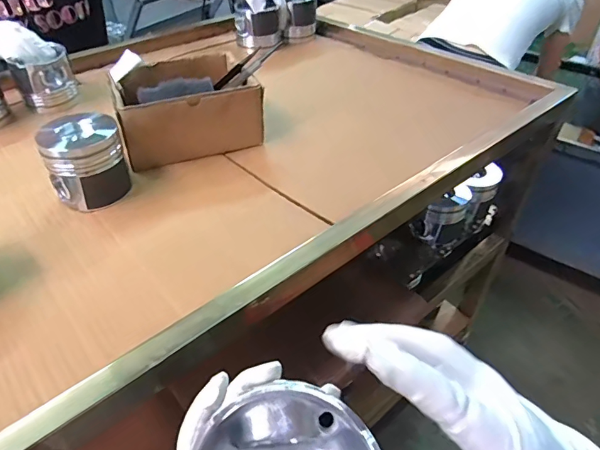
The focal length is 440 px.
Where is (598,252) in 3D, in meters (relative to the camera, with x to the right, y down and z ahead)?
(1.064, 0.098, 1.666)

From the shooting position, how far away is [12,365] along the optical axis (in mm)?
365

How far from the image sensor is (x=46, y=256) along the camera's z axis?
469mm

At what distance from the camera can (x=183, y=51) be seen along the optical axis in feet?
3.06

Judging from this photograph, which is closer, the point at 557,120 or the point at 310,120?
the point at 557,120

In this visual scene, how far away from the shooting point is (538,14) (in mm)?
1341

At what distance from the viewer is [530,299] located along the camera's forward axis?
1.75 meters

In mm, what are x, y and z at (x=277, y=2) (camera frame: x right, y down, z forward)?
(-48, -464, 912)

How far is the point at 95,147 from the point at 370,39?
649 millimetres

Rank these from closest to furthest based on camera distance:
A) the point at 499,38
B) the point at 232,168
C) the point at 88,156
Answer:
the point at 88,156
the point at 232,168
the point at 499,38

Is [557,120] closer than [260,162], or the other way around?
[260,162]

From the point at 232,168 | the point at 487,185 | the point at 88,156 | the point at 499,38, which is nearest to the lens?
the point at 88,156

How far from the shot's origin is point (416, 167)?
2.932 feet

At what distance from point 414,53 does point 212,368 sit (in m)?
0.69

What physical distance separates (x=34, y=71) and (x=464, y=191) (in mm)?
742

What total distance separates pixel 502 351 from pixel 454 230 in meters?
0.96

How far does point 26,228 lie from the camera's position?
0.50m

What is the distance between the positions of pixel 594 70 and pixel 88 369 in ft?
7.16

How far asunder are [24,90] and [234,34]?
0.47 metres

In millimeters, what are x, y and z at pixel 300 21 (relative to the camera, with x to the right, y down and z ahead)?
(-1, -444, 961)

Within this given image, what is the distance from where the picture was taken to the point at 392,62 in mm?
876

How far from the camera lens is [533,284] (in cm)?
180.5
